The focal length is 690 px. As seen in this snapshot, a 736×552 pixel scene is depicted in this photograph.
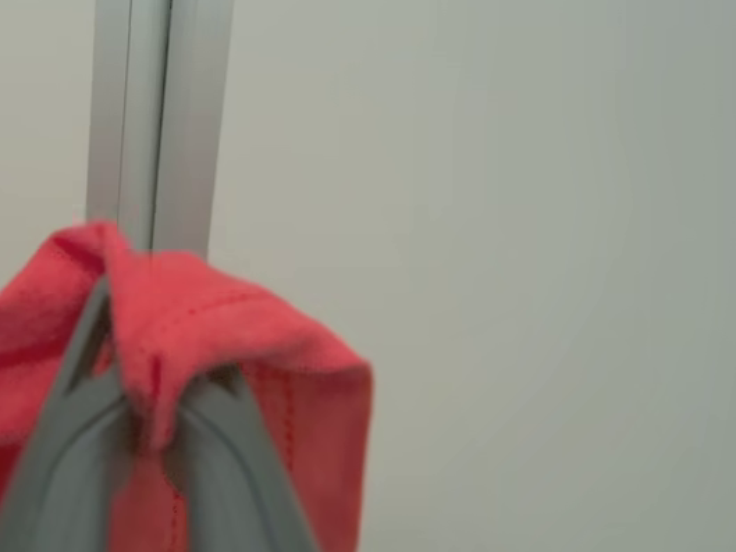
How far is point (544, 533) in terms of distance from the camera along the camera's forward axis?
1.379ft

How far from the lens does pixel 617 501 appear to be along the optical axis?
418 millimetres

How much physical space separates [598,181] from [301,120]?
5.81 inches

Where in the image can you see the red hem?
(273, 349)

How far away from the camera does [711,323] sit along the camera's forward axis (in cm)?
39.8

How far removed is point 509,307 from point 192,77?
0.674ft

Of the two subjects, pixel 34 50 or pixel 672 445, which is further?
pixel 672 445

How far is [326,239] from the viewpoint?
1.230ft

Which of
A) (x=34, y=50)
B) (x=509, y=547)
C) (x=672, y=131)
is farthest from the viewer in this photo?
(x=509, y=547)

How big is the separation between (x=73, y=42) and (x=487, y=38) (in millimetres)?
213

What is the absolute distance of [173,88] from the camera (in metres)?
0.355

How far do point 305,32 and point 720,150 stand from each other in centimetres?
20.4

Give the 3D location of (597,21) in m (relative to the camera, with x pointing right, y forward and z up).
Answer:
(0.105, 0.362, 0.122)

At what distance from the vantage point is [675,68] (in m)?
0.369

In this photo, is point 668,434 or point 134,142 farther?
point 668,434

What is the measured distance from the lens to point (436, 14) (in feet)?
1.169

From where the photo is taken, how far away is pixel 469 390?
399 mm

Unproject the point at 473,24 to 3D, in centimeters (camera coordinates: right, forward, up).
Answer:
(5.0, 35.9, 12.4)
